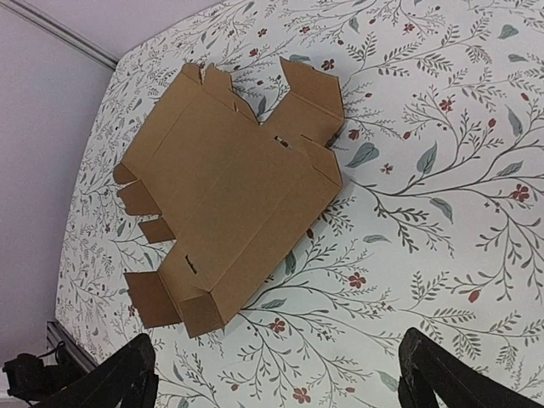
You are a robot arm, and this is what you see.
Q: Which lies at a shorter distance from the camera: the surface at (393, 368) or the surface at (298, 218)?
A: surface at (393, 368)
Q: How far is the surface at (371, 210) from where the picture was taken? Use cm. Leave out the unit.
A: 24.6
Q: What distance separates the surface at (74, 173) from the camera? Use cm. Leave out the unit.
A: 63.0
